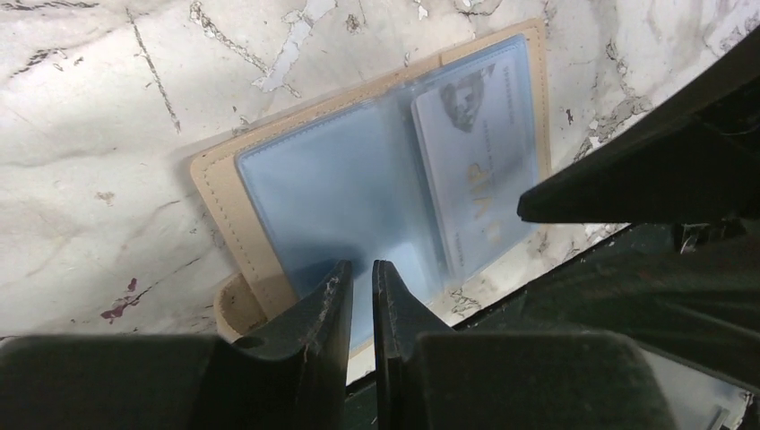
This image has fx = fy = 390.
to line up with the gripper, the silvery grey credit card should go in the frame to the left.
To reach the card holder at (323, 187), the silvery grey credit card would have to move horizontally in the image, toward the left.
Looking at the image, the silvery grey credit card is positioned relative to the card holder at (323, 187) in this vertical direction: up.
